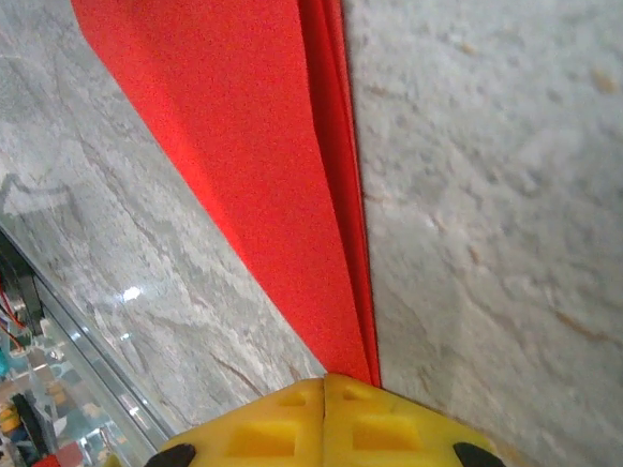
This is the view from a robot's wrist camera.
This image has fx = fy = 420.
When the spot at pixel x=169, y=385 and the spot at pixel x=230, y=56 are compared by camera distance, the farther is the spot at pixel x=169, y=385.
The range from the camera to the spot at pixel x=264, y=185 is 8.7 centimetres.
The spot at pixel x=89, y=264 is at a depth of 20.1 centimetres.
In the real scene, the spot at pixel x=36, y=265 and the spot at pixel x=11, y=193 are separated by 5.2 centimetres, point to point.
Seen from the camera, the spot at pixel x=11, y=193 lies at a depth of 28.0 centimetres.
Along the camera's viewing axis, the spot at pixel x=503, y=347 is 6.1 centimetres out.
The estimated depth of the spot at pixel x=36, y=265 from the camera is 29.7 centimetres.
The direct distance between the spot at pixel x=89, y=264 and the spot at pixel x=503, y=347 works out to 19.4 centimetres.
